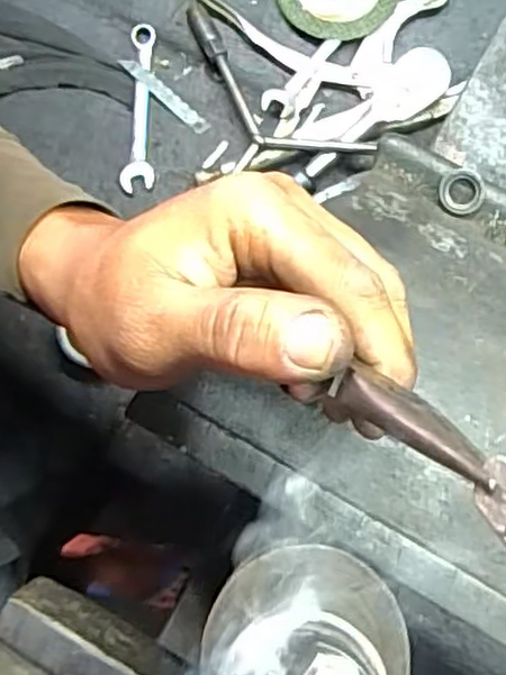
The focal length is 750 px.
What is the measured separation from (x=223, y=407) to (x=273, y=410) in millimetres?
20

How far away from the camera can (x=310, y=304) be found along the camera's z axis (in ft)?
0.663

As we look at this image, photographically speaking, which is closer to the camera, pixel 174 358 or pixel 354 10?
pixel 174 358

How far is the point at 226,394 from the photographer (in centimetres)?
30.5

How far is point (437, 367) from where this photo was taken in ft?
1.026

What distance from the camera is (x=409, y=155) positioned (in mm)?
388

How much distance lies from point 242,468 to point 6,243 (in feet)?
0.414

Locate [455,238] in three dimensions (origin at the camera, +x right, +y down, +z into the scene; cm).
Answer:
(10.1, -4.9, 36.5)

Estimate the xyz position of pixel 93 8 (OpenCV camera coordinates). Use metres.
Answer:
(-0.135, -0.278, 0.617)

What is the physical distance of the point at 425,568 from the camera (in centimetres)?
28.9

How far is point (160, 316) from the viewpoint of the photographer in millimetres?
222

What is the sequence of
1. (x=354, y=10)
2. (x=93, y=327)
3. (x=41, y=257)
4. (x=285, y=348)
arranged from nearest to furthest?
(x=285, y=348) < (x=93, y=327) < (x=41, y=257) < (x=354, y=10)

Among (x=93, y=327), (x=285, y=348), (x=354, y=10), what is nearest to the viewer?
(x=285, y=348)

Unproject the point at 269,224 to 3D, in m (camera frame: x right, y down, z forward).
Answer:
(0.005, -0.035, 0.228)

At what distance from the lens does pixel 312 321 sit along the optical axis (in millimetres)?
199

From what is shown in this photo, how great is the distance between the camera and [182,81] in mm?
606

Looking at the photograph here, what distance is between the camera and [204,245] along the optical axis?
0.760 ft

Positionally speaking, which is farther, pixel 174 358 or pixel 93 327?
pixel 93 327

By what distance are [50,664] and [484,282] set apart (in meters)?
0.232

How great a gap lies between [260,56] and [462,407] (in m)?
0.395

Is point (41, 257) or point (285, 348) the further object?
point (41, 257)

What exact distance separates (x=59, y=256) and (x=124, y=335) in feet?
0.218

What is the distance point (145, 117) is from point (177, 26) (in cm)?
8.2
